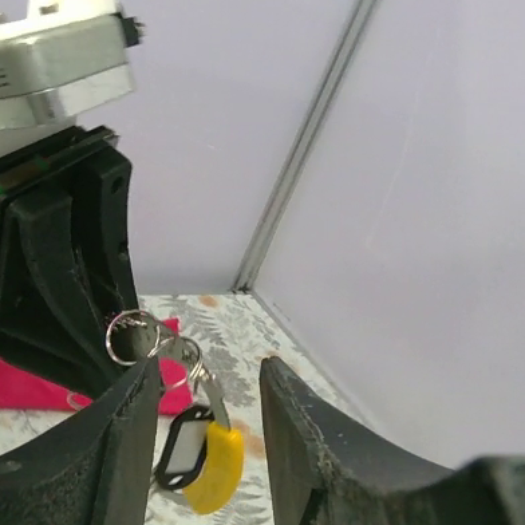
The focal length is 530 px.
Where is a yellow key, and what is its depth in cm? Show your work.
Position in the image: (216, 484)
Edges: (203, 466), (239, 480)
Size in the image = √((239 − 203)² + (480 − 466)²) = 39 px
Real size ≈ 1.6 cm
Distance from the camera = focal length × real size / size in the image = 530 × 1.6 / 39 = 21.7 cm
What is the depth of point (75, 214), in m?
0.22
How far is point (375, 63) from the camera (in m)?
0.89
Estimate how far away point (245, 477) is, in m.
0.69
